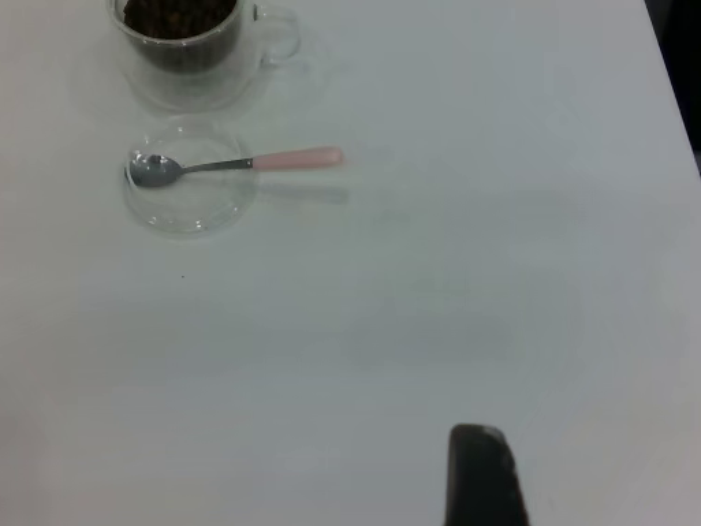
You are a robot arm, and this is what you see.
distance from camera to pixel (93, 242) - 20.6 in
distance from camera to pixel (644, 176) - 21.8 in
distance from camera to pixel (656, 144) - 22.3 in
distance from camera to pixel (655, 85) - 23.2 in
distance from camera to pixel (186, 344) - 19.4 in
